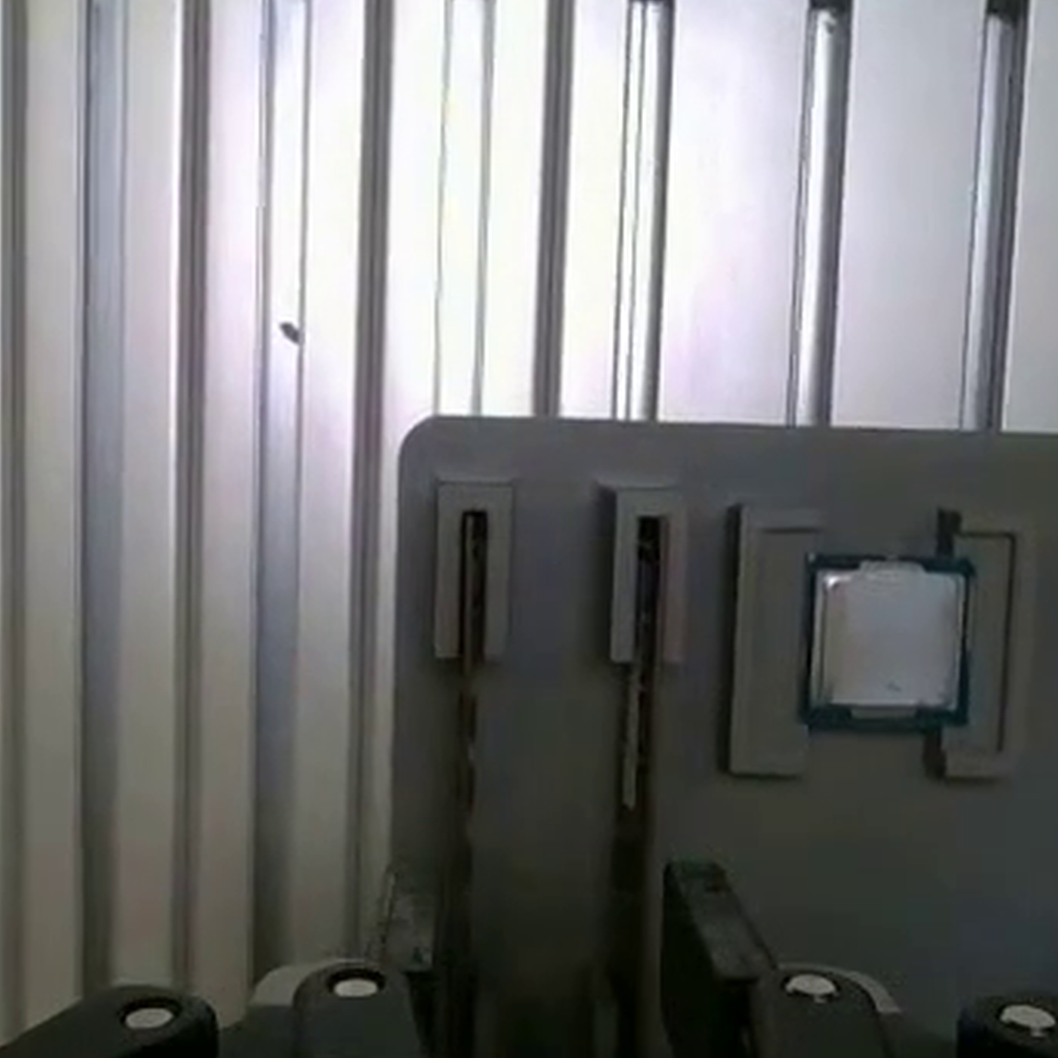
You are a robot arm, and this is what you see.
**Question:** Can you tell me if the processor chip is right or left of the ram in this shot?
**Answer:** Right

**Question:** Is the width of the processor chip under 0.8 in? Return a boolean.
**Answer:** False

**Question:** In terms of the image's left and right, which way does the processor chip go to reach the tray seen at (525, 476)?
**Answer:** Left

